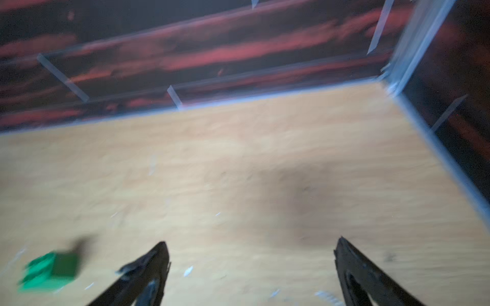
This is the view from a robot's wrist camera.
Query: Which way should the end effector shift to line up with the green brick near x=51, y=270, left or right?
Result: left
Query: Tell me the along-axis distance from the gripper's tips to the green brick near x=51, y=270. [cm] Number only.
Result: 6.8
